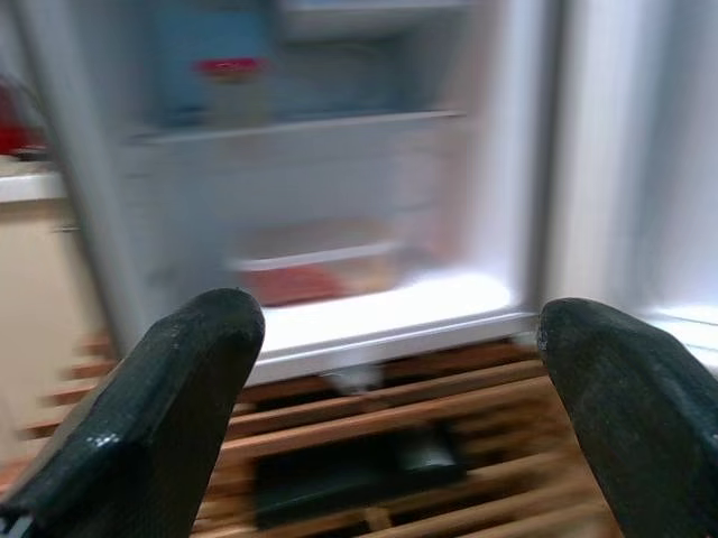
Prompt: So how far away from us is pixel 370,345 in this picture, in cm? Format: JSON
Response: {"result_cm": 42.9}

Prompt: How far does the camera sit from pixel 332,267, in cm? Format: JSON
Response: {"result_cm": 47.8}

Prompt: Find the distance between pixel 599,192 and the camera. Answer in cm. Format: JSON
Response: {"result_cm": 35.5}

Prompt: Does the camera see pixel 285,430 from a shorter distance than pixel 682,370? Format: JSON
Response: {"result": false}

Prompt: Tell me the distance from the viewpoint to pixel 643,186. Answer in cm. Format: JSON
Response: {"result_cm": 32.1}

Prompt: What's the depth of pixel 58,123 in this frame, in cm? Format: JSON
Response: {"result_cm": 30.6}

